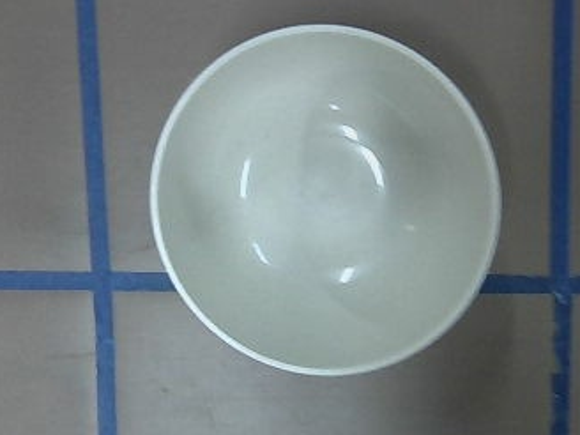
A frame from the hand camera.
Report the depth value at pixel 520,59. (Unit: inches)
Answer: I'd estimate 16.2 in.
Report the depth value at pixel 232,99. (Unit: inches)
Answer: I'd estimate 14.9 in.
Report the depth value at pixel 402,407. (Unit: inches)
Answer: I'd estimate 17.0 in.
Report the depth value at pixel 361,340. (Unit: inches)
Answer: I'd estimate 15.1 in.
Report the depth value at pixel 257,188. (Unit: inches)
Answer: I'd estimate 16.7 in.
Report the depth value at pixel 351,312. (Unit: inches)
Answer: I'd estimate 16.2 in.
